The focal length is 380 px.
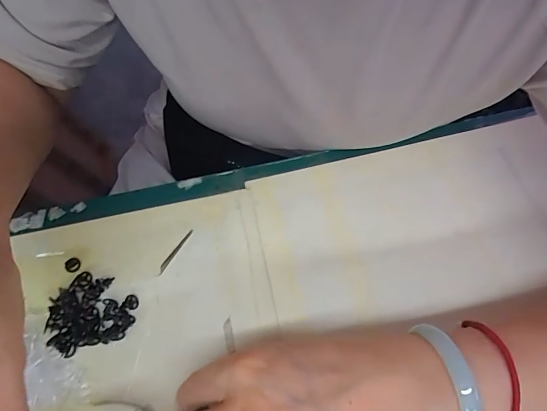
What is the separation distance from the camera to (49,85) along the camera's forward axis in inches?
12.46

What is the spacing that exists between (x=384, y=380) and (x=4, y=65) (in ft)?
1.106

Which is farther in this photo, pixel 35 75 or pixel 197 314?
pixel 35 75

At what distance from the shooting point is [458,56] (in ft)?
0.700

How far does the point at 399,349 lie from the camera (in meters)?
0.192

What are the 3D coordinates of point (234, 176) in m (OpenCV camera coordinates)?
(-0.032, -0.023, 0.315)

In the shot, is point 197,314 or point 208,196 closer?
point 197,314

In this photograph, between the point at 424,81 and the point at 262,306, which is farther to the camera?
the point at 262,306

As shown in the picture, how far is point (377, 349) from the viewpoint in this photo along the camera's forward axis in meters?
0.194

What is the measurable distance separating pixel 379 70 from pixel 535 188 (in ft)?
0.574

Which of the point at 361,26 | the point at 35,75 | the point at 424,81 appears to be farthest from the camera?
the point at 35,75

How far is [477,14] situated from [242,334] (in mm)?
235

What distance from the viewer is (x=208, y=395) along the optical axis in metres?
0.198

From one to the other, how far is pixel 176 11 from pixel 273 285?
0.651 ft

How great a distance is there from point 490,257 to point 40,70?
37.3 cm

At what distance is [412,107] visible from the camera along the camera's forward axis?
0.258m

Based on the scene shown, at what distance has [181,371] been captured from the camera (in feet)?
0.847

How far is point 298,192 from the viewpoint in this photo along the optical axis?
308mm

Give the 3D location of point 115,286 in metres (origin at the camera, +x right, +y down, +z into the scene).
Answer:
(-0.115, 0.059, 0.280)

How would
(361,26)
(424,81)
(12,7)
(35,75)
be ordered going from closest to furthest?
(361,26)
(424,81)
(12,7)
(35,75)

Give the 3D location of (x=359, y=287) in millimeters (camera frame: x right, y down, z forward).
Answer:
(61, 58, 274)

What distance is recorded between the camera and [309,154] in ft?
1.057

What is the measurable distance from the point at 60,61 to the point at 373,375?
31.4 centimetres
